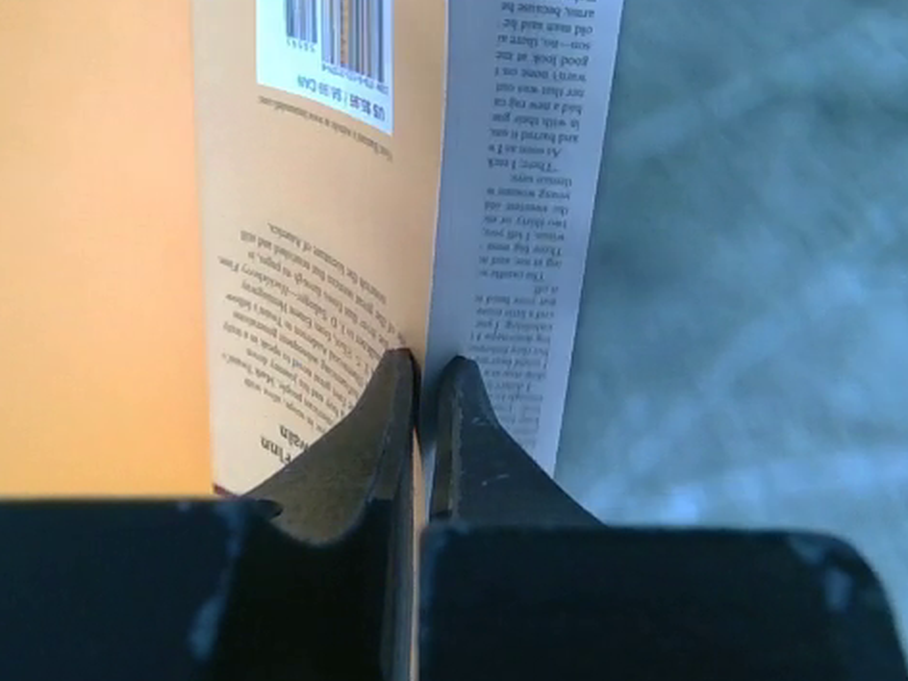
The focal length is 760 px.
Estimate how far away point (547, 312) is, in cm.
24.1
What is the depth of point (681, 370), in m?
0.249
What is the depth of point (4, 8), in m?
0.204
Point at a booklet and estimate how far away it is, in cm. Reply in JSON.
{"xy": [337, 202], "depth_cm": 15.7}
